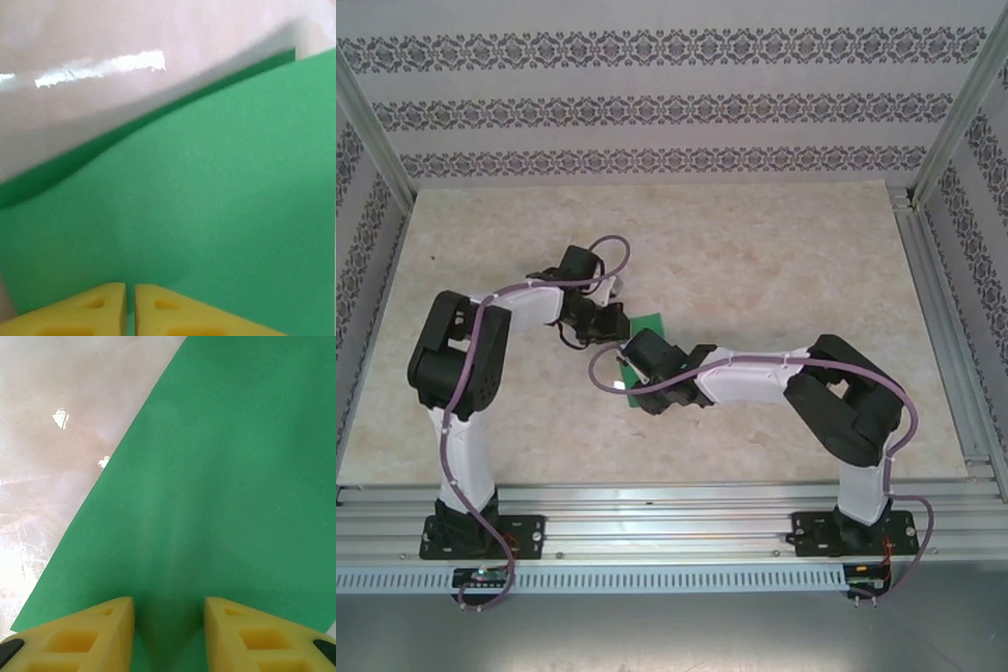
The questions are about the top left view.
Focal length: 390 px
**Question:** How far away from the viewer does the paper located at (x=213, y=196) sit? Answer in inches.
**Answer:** roughly 4.1 inches

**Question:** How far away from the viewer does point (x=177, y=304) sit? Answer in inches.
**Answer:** roughly 3.1 inches

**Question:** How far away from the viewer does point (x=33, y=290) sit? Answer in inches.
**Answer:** roughly 3.1 inches

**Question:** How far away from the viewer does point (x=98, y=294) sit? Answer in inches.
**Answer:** roughly 3.2 inches

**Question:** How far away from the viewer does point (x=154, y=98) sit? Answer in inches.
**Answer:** roughly 3.5 inches

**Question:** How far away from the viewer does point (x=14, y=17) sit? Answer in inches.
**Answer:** roughly 2.6 inches

